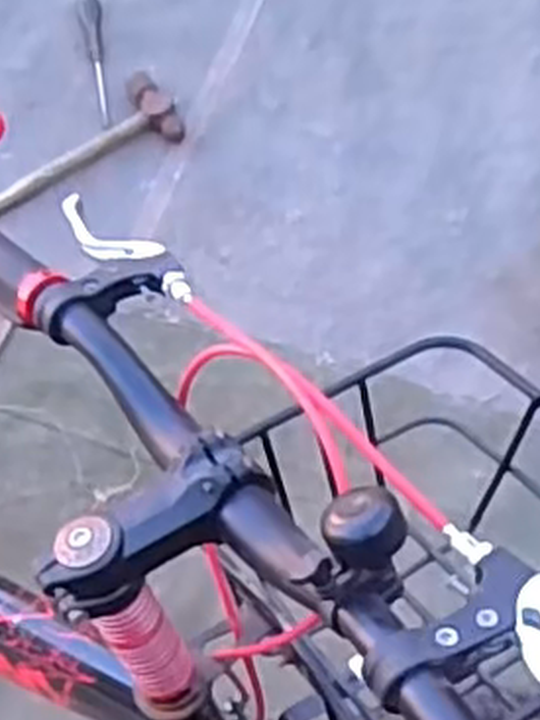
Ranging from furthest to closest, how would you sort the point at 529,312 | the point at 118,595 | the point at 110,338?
the point at 529,312
the point at 110,338
the point at 118,595

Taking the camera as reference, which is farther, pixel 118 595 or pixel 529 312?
pixel 529 312

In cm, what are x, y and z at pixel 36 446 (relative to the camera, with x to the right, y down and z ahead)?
(-29.0, 10.7, 138.3)

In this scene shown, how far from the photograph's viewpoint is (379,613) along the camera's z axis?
1.481ft

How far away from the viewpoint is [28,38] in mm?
1624

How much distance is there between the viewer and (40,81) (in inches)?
62.78

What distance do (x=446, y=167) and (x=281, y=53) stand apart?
0.285 meters

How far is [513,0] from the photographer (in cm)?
165.9

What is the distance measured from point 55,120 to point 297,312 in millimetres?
434

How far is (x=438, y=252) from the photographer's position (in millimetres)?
1491

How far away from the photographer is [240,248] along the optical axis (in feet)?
4.927

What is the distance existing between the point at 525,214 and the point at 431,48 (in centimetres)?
28.9

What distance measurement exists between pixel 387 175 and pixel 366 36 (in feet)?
0.732

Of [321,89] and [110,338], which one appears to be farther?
[321,89]

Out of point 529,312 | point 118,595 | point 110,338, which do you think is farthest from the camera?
point 529,312

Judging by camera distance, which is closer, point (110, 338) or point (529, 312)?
point (110, 338)

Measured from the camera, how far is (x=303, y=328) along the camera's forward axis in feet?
4.768

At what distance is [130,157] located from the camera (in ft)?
5.112

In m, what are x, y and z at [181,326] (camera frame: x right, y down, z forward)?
(-0.112, -0.041, 1.423)

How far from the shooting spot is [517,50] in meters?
1.620

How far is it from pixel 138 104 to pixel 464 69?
45.2cm

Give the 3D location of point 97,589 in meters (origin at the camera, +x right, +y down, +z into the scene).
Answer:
(-0.081, 0.107, 0.516)

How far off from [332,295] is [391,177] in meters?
0.195
